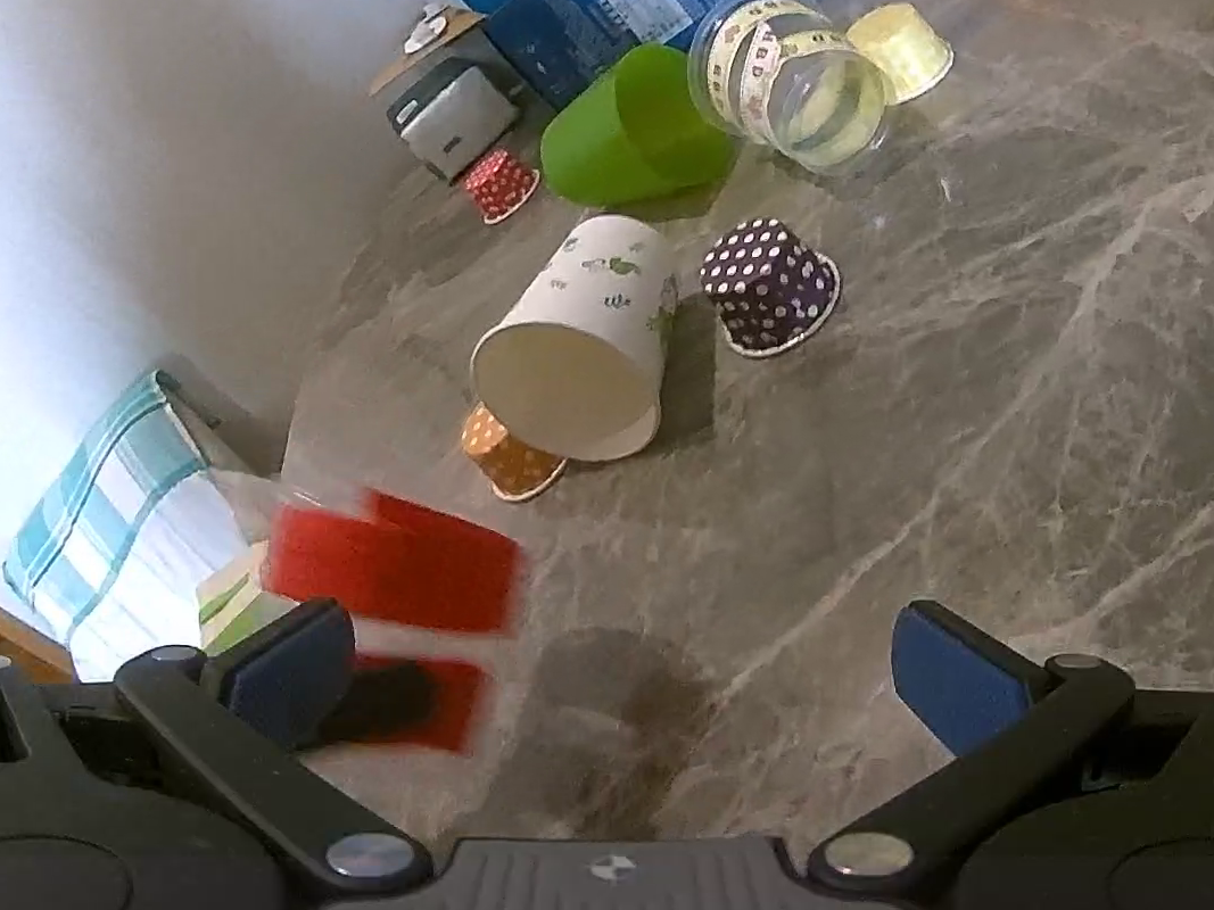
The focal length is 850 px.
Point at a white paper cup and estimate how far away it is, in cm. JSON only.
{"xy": [568, 372], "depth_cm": 29.6}
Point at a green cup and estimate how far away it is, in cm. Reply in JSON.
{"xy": [632, 137], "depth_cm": 37.4}
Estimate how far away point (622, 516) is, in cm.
30.2
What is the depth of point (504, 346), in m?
0.29
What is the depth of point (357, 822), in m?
0.06
